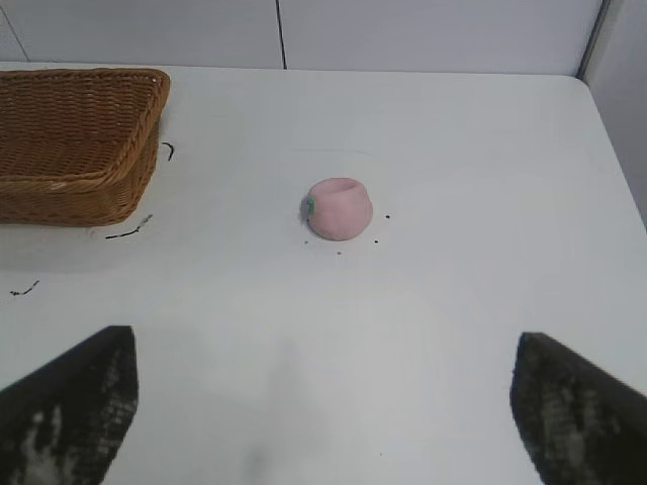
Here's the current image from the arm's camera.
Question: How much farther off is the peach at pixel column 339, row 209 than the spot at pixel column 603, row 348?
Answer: approx. 6.5 cm

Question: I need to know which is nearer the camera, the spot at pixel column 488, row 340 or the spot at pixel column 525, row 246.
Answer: the spot at pixel column 488, row 340

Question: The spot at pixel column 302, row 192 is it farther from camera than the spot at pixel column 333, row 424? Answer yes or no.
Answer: yes

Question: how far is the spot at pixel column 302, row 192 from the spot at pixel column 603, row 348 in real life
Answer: approx. 29.6 cm

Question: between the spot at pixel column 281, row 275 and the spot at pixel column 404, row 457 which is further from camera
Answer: the spot at pixel column 281, row 275

